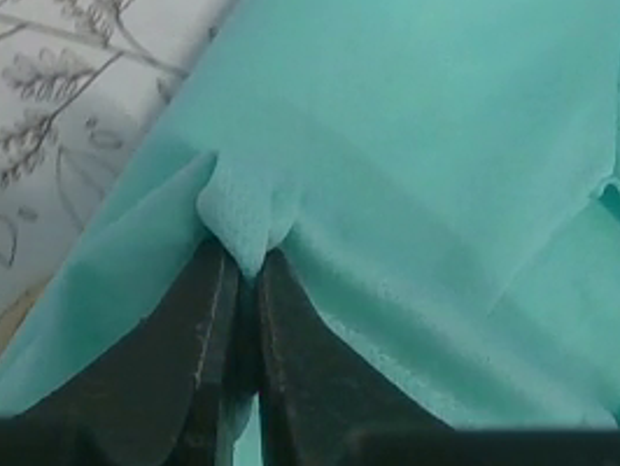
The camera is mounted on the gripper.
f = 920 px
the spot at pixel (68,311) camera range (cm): 16.7
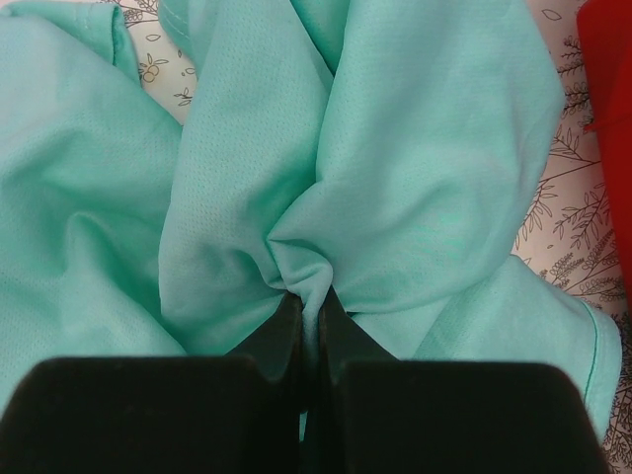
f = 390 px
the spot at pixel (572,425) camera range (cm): 3.0
